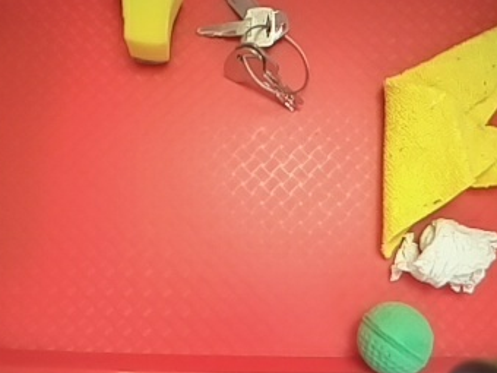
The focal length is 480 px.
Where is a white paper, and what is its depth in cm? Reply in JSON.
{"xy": [448, 255], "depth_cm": 26.1}
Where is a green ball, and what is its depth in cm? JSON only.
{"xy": [395, 338], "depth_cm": 24.4}
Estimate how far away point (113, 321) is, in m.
0.28
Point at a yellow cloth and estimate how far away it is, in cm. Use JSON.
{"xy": [450, 129], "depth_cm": 26.5}
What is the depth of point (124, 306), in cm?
28.4
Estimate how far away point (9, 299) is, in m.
0.28
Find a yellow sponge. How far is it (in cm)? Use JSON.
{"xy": [151, 9], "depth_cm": 27.2}
